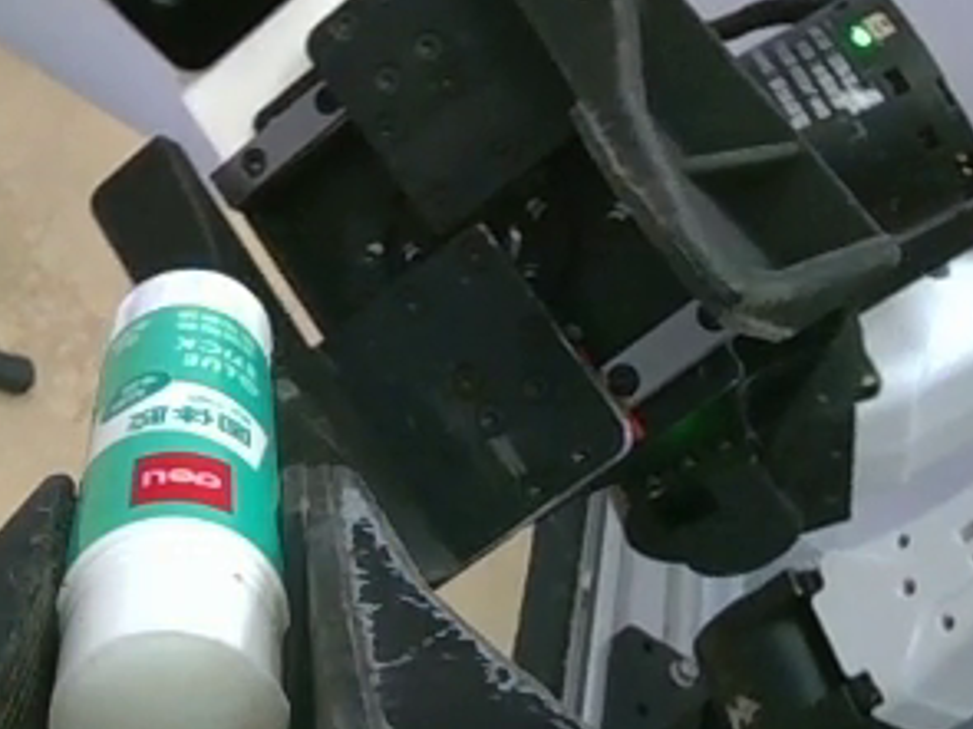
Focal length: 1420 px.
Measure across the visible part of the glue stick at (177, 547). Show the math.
Physical size ≈ 1.7 cm
Endpoints: (74, 547), (278, 547)
Apparent size = 278 - 74 = 204 px
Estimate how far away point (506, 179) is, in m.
0.261
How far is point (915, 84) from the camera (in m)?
0.306
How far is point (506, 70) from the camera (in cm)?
26.1
